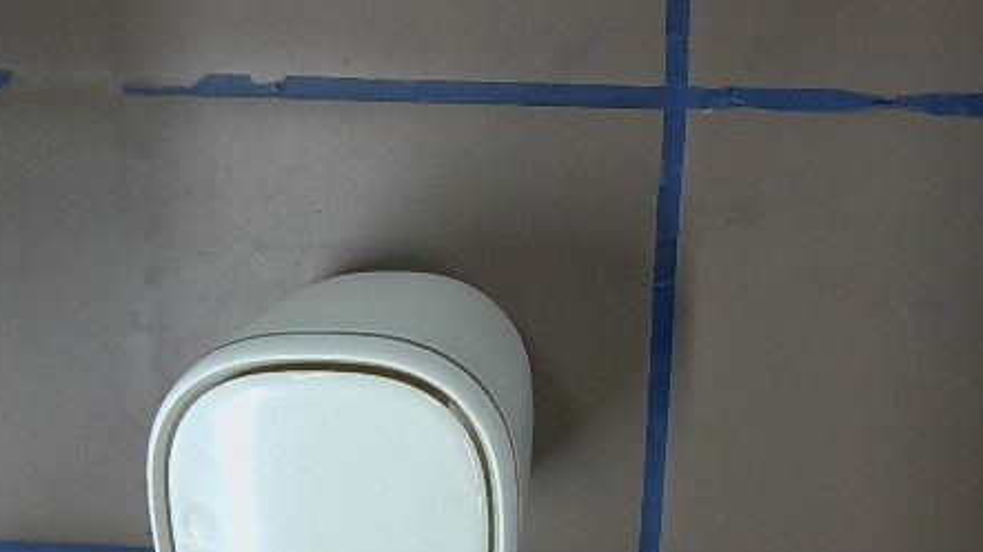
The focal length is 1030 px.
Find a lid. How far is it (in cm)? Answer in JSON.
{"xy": [327, 488], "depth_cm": 35.6}
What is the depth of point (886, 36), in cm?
43.5
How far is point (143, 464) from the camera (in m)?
0.509
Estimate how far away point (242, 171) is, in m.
0.469
